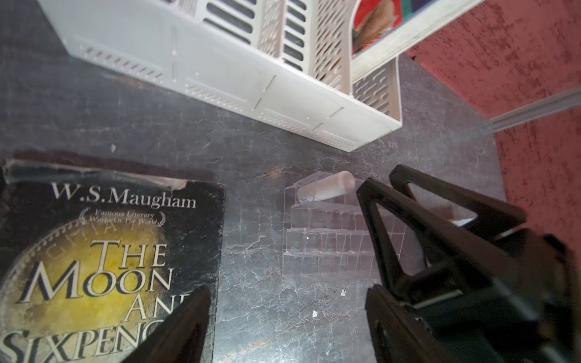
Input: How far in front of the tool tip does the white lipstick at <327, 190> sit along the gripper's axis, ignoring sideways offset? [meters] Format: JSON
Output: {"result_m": 0.099}
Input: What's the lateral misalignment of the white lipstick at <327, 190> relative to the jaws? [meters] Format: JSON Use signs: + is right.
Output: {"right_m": 0.035}
